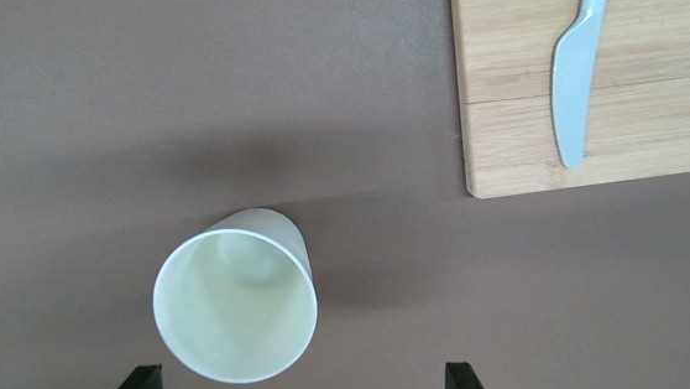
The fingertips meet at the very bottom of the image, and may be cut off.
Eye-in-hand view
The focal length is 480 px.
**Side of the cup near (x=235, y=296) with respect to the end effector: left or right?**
left

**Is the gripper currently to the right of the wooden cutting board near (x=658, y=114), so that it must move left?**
no

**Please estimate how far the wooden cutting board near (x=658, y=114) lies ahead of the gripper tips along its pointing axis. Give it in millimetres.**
114

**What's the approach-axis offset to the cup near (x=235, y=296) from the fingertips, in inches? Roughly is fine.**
5

